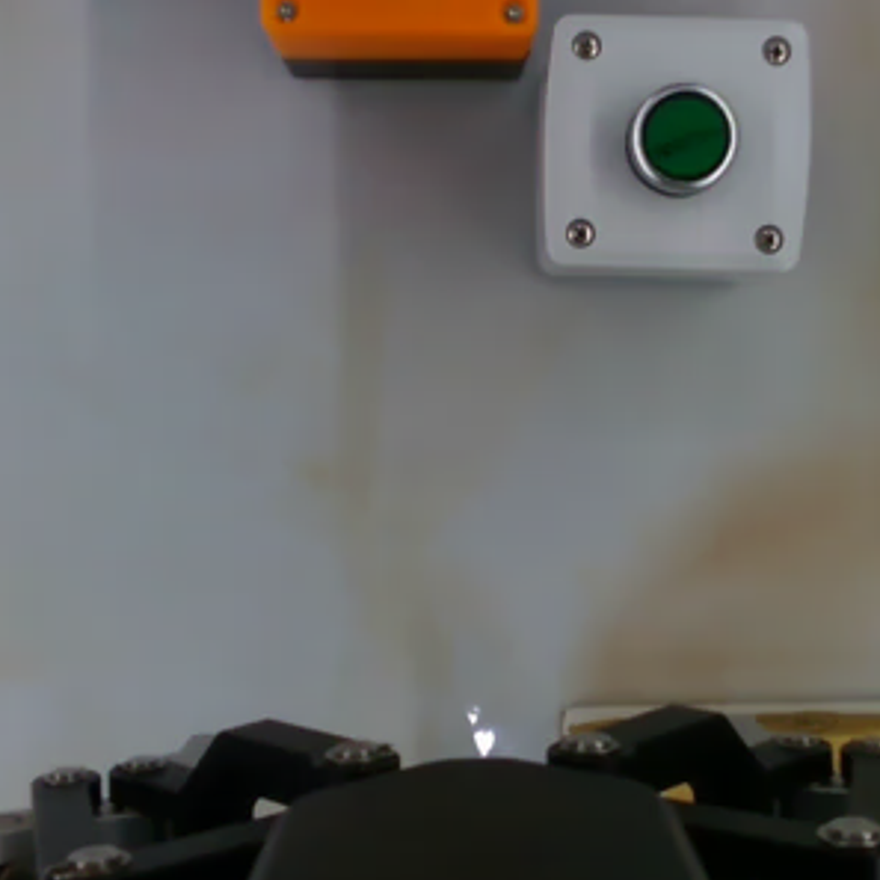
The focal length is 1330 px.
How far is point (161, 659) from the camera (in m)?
0.447
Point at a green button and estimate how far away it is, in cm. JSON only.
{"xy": [685, 125], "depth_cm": 36.3}
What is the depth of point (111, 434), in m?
0.445
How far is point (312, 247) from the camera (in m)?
0.446
